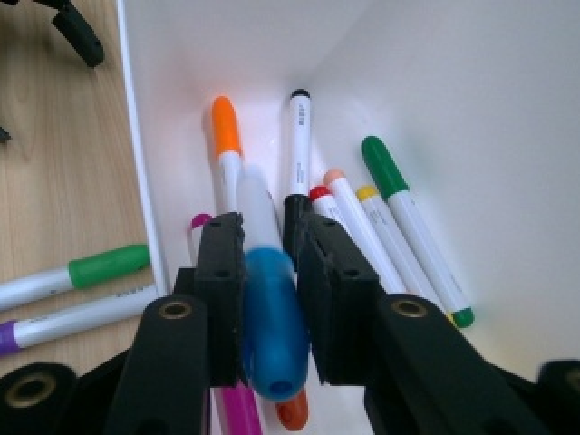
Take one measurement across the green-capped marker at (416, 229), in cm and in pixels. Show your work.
Physical size ≈ 13.3 cm
Opposite edges: (366, 138), (469, 325)
Size in pixels = √((469 − 366)² + (325 − 138)²) = 213 px
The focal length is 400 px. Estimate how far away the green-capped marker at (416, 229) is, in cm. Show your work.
Depth = focal length × physical size / size in pixels = 400 × 13.3 / 213 = 25.0 cm
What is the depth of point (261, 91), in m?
0.280
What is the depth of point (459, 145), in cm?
22.8
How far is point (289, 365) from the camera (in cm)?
8.3
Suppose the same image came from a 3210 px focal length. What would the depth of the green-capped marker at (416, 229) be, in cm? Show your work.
Depth = focal length × physical size / size in pixels = 3210 × 13.3 / 213 = 200.4 cm
